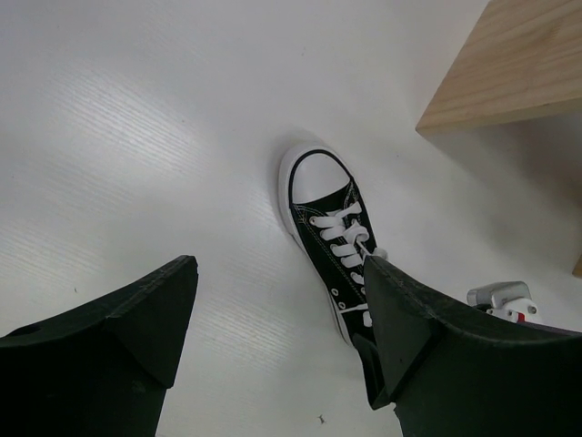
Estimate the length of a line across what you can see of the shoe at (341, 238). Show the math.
Physical size ≈ 7.3 cm
Edge pixels: (306, 254), (371, 226)
Size in pixels = √((371 − 306)² + (254 − 226)²) = 71 px
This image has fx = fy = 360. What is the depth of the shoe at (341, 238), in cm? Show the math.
Distance from the camera = focal length × physical size ÷ size in pixels = 360 × 7.3 ÷ 71 = 37.0 cm
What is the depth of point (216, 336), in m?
0.377
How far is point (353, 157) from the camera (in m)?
0.408
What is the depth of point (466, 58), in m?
0.423
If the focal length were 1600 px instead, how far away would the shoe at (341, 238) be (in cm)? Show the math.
Distance from the camera = focal length × physical size ÷ size in pixels = 1600 × 7.3 ÷ 71 = 164.5 cm
